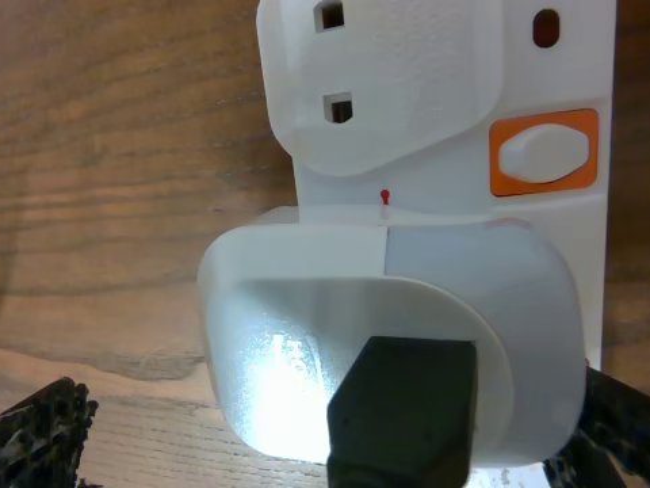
the spot at [378, 52] camera range:
88 mm
the spot at [489, 357] camera range:
67 mm
the orange switch at [545, 149] camera range:
89 mm
the white adapter at [385, 319] camera range:
70 mm
the spot at [67, 327] camera range:
171 mm
the spot at [35, 130] camera range:
149 mm
